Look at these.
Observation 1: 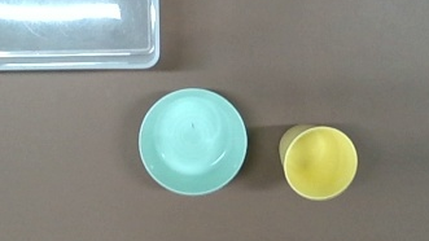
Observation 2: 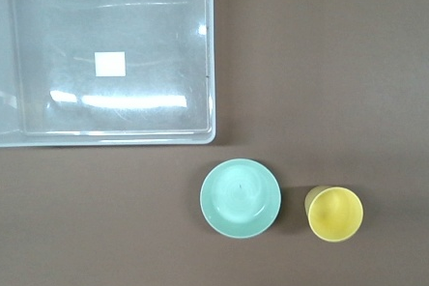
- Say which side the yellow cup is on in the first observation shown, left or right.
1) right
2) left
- 1) right
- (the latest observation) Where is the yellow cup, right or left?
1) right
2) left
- 1) right
